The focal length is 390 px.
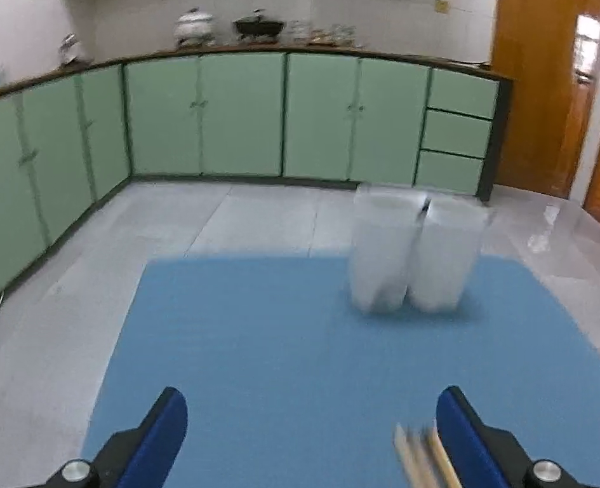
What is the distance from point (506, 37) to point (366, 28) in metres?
0.939

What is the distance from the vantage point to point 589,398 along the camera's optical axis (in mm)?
321

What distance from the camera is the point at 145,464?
7.7cm

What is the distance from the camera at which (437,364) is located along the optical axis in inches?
14.62

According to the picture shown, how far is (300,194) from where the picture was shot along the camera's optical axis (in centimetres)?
209.6

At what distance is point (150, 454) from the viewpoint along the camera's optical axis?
0.082 metres

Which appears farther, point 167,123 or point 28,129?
point 167,123

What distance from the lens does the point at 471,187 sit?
2.067 meters

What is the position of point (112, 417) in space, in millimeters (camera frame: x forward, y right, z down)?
(298, -172, 151)

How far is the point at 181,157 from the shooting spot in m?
2.176

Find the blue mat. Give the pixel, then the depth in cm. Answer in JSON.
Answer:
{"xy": [285, 361], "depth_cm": 37.3}

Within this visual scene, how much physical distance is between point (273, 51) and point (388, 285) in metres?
1.768

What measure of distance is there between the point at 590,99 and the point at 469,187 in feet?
4.553

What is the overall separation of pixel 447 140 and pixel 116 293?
1.755m

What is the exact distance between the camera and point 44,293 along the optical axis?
4.122ft

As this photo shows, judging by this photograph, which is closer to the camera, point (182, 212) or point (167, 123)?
point (182, 212)

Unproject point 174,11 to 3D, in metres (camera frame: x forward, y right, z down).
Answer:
(2.206, -0.840, -1.593)
